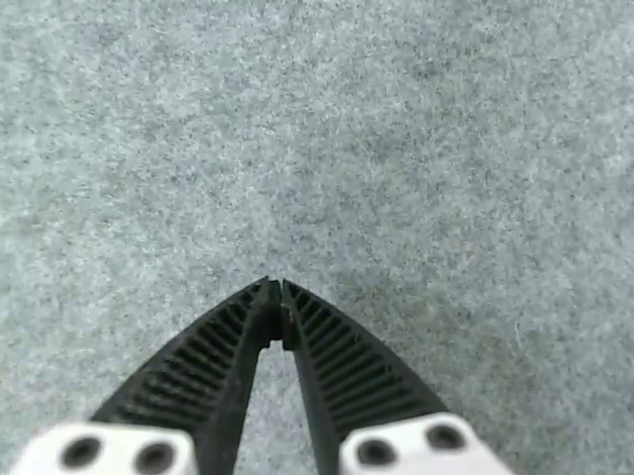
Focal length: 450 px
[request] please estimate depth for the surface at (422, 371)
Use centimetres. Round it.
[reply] 14 centimetres
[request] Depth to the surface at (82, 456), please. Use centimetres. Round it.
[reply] 7 centimetres
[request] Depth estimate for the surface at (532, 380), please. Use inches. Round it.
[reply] 6 inches
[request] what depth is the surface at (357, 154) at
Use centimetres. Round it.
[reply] 15 centimetres
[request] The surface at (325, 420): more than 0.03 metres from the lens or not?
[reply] yes
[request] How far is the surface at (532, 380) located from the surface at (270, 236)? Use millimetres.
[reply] 95 millimetres
